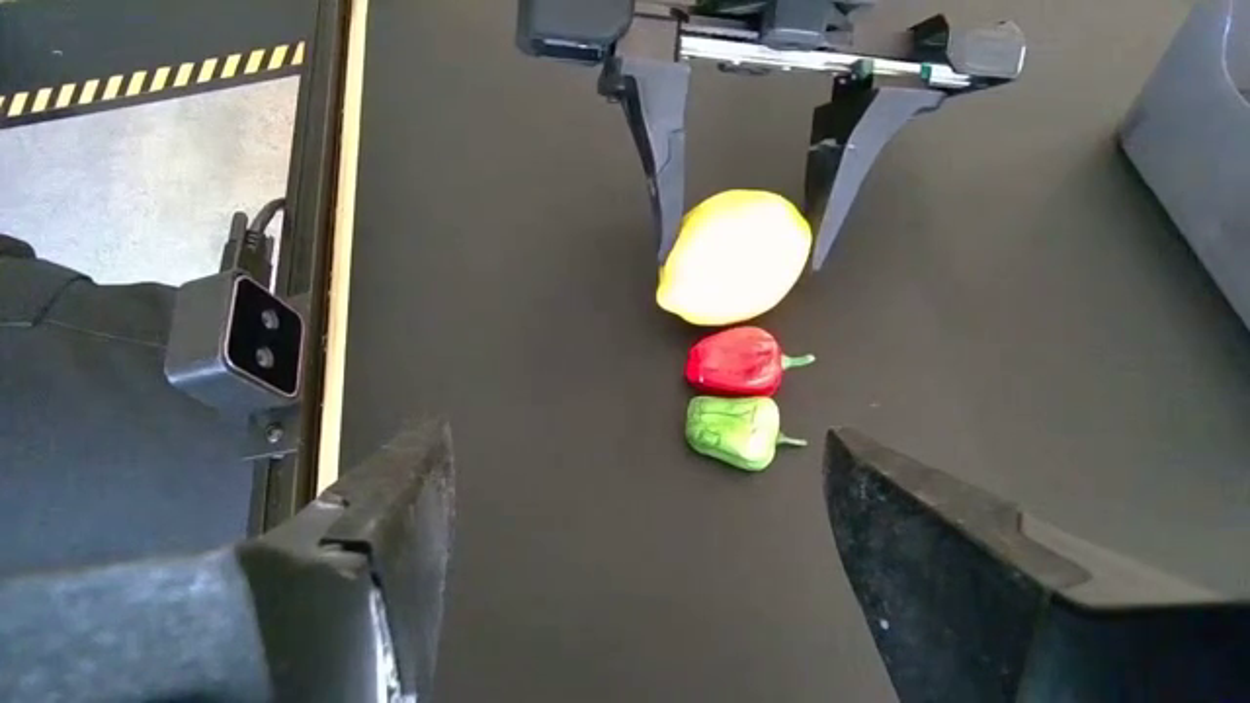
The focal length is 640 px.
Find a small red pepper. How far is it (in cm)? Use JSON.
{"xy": [735, 364], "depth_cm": 25.4}
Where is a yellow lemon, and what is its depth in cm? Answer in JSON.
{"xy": [731, 272], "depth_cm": 25.4}
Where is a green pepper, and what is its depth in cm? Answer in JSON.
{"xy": [735, 436], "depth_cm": 24.3}
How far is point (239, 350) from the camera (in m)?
0.25
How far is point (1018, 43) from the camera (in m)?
0.23
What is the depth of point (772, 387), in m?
0.25
